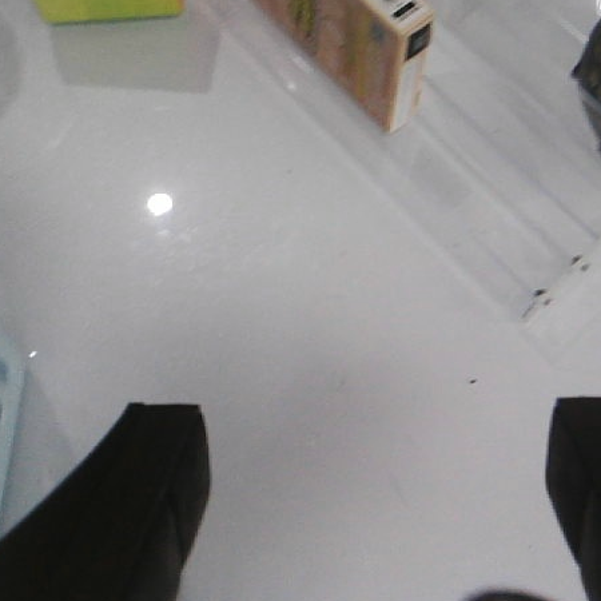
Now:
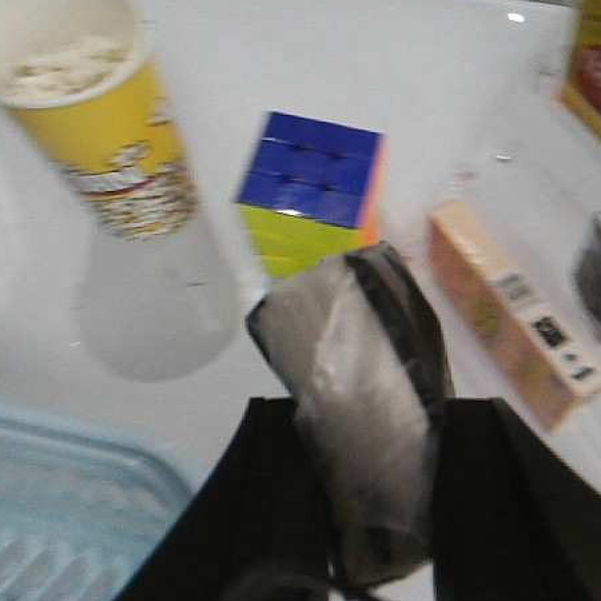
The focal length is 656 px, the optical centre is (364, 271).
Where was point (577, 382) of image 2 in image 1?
[397, 20]
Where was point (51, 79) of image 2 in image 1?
out of view
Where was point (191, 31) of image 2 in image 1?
out of view
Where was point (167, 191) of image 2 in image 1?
out of view
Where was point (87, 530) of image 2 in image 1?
out of view
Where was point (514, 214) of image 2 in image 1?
out of view
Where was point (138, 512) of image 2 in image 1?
out of view
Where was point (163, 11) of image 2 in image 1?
out of view
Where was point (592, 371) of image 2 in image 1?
[412, 6]
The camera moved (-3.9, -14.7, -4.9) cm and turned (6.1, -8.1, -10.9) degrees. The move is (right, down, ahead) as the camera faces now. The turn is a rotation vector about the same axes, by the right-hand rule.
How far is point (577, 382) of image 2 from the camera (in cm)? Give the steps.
Same point in image 1: (397, 20)
Lens distortion: small
With the camera's turn undone = (397, 20) rotated by (-6.1, 8.1, 10.9) degrees = (528, 112)
Parallax in y = 112 - 382 = -270 px
Pixels from centre = 112 - 271 = -159 px
Depth = (focal length × move down - pixels from centre × move ahead) / parallax = (656 × (-14.7) - (-159) × (-4.9)) / (-270) = (-9643.2 - 779.1) / (-270) = -10422.3 / (-270) = 38.6 cm
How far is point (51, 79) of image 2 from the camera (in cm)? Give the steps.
Same point in image 1: out of view, so can't triangulate
Estimated depth ≈ 42.0 cm
